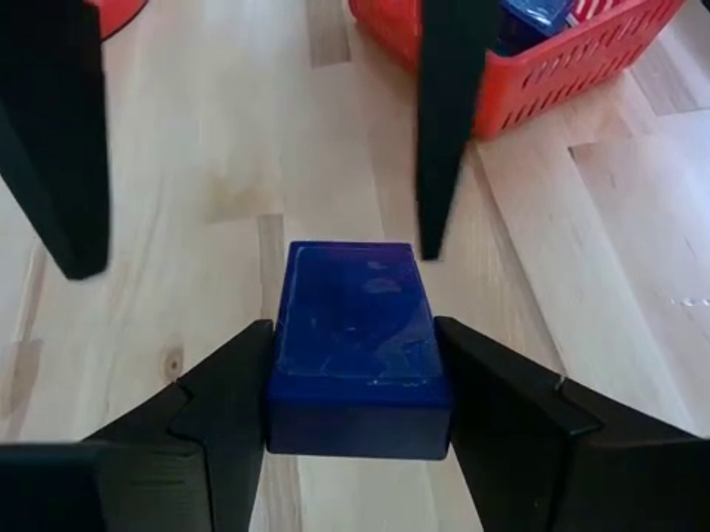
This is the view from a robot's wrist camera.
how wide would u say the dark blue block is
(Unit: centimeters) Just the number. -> 3.2
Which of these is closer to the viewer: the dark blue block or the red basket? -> dark blue block
